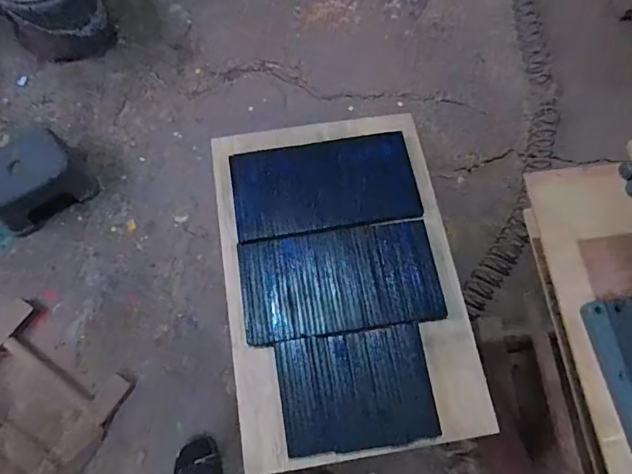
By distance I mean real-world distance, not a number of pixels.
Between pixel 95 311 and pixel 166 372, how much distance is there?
0.939 feet

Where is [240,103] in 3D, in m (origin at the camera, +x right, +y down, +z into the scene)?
(-0.256, -0.451, 1.601)

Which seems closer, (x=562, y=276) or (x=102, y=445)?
(x=562, y=276)

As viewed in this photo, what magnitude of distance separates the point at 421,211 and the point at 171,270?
2.721ft

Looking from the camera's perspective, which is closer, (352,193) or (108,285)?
(352,193)

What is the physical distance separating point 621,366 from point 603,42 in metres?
1.745

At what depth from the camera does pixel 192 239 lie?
1474 mm

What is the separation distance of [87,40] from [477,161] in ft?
4.598

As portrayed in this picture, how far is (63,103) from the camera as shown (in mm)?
1626

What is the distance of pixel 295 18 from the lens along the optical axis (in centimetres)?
167.6

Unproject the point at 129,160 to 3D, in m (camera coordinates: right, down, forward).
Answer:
(-0.604, -0.248, 1.534)

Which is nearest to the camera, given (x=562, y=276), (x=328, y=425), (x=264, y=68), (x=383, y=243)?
(x=562, y=276)

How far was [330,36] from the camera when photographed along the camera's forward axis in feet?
5.487

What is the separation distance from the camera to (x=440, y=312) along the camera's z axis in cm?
81.5

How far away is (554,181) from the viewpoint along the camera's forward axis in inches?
19.67

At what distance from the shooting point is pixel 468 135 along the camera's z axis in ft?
5.064

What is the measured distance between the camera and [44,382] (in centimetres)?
133.8

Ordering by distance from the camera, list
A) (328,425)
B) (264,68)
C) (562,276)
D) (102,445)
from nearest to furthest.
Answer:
(562,276) → (328,425) → (102,445) → (264,68)

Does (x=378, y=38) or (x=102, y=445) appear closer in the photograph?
(x=102, y=445)

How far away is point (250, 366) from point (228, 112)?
1.035 meters

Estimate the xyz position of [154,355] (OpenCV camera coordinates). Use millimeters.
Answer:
(-443, 327, 1302)

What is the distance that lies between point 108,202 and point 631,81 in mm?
1867

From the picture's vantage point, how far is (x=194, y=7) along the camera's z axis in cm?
176.3
